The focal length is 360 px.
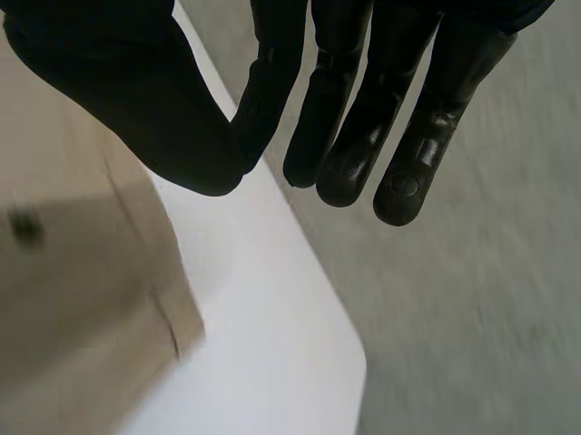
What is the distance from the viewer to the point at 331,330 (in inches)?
24.00

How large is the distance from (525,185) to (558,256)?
0.120m

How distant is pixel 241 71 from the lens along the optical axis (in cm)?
63.3

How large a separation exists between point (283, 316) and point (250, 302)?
7.4 cm

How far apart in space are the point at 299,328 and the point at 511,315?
0.348m

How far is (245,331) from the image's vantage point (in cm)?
45.5

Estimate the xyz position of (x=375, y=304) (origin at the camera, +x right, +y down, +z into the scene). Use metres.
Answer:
(0.159, 0.162, 0.646)

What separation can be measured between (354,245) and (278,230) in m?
0.143

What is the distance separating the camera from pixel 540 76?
49.9cm

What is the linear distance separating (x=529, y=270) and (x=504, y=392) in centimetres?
22.4

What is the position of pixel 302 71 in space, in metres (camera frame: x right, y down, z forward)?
(0.026, -0.241, 0.599)

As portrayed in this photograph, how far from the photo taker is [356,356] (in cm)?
63.9

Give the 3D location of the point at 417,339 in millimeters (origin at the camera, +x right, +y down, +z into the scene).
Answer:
(231, 223, 635)

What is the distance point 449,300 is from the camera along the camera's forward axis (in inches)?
23.72

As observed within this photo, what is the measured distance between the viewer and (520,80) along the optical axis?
507mm

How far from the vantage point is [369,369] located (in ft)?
2.214

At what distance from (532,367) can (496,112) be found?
16.41 inches

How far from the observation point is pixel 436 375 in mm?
638
